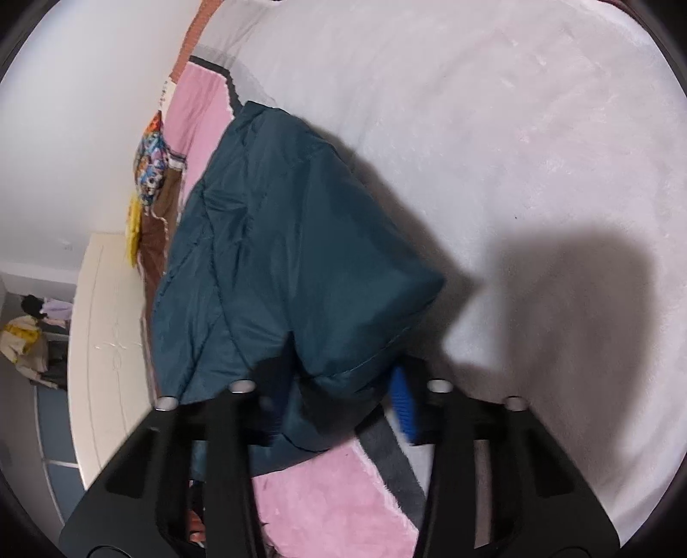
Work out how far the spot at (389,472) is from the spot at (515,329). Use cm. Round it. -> It comes to 12 centimeters.
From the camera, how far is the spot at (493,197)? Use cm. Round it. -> Roughly 11 centimeters from the viewpoint.
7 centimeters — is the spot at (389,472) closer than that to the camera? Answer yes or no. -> no
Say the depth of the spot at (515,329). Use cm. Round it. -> Roughly 10 centimeters.
